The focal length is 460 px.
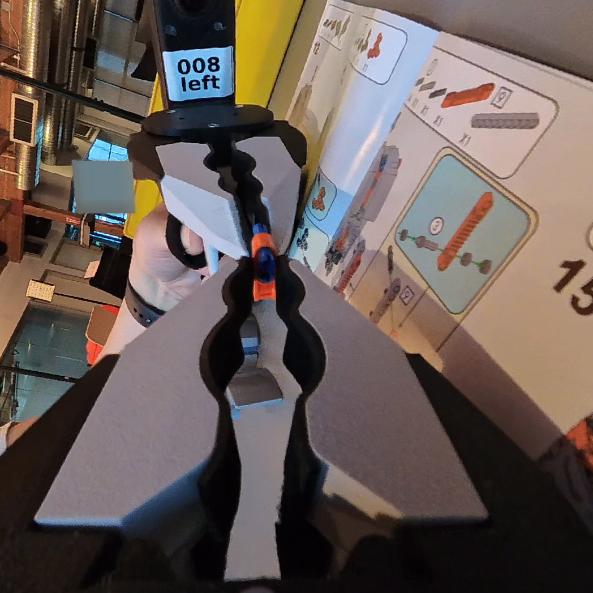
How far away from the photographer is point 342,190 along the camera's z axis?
19.4 centimetres

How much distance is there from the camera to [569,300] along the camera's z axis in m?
0.09

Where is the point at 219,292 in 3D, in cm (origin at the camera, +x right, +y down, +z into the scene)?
(-1.9, -0.1, 11.3)

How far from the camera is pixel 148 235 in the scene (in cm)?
25.7

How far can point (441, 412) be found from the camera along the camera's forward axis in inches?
3.25

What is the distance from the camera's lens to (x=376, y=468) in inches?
2.82

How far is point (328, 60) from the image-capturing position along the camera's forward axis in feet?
0.87

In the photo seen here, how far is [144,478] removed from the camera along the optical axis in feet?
0.22

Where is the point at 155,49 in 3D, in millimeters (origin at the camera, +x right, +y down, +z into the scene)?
(-79, -138, 250)

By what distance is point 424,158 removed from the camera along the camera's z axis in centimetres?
13.8

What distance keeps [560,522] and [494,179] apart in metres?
0.08

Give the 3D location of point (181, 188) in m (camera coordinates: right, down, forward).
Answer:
(-0.047, -0.044, 0.183)

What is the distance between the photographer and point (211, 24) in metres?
0.24
